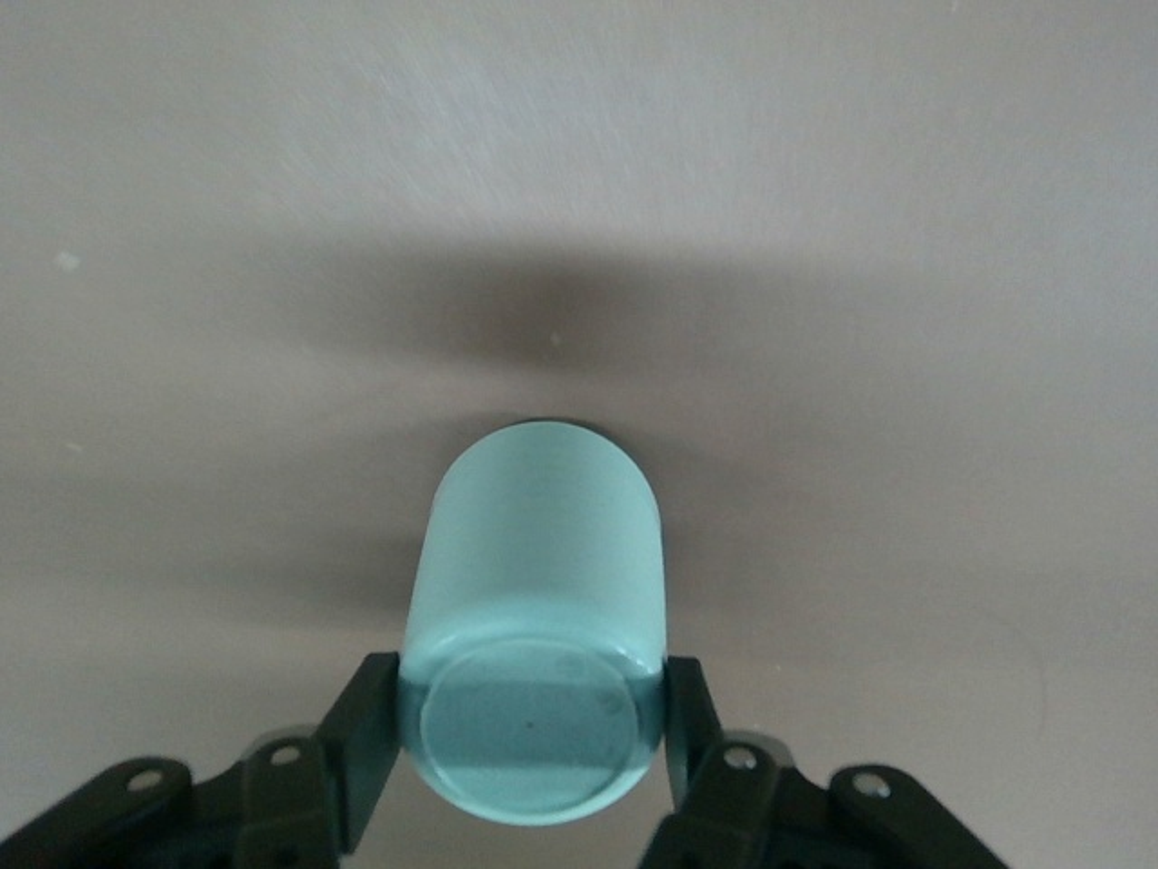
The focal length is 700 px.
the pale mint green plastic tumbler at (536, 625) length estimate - 4.1 inches
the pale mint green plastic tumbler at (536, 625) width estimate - 2.2 inches
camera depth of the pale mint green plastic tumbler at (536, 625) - 5.3 inches
